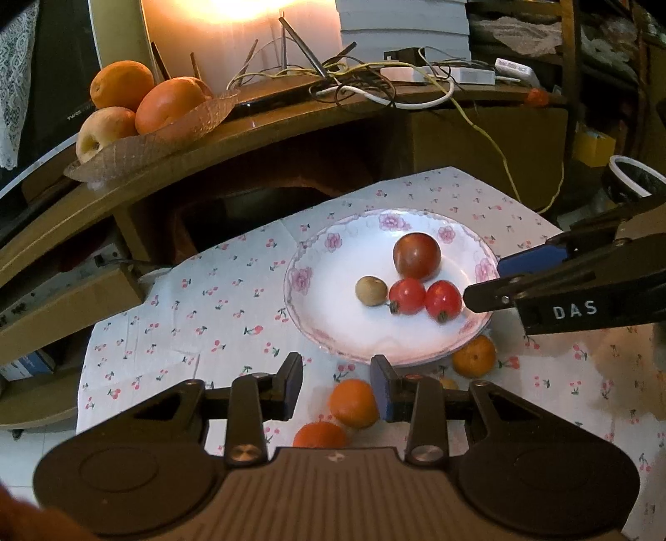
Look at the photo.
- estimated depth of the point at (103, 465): 4 centimetres
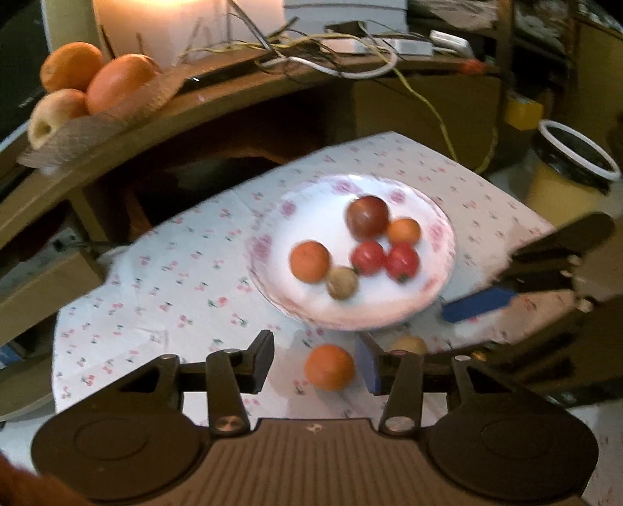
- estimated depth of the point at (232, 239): 30 centimetres
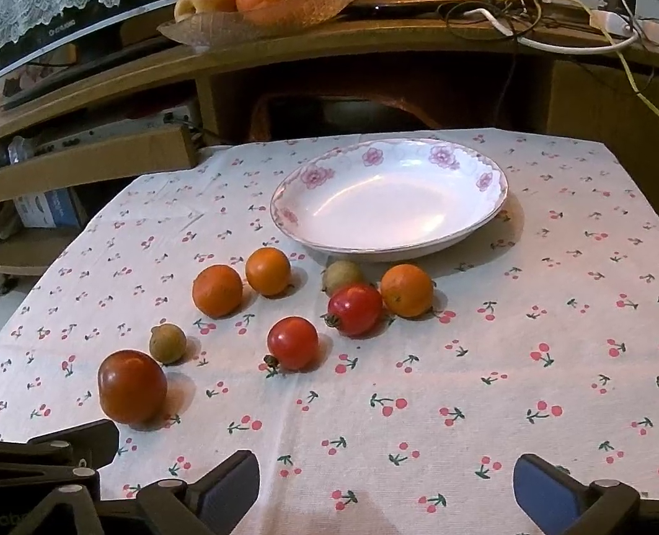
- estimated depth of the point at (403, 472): 20 centimetres
